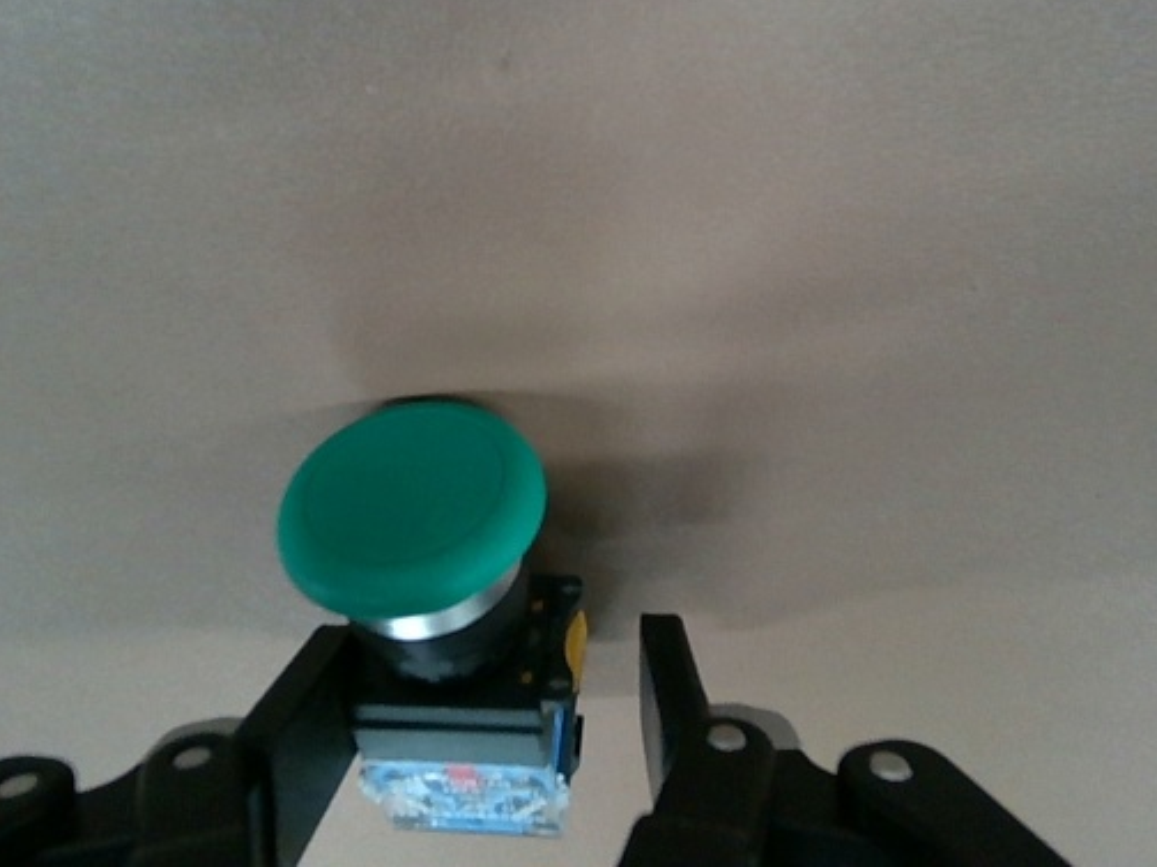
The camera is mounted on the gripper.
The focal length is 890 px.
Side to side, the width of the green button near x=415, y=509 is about 3.7 cm.
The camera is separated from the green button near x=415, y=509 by 12.2 cm.
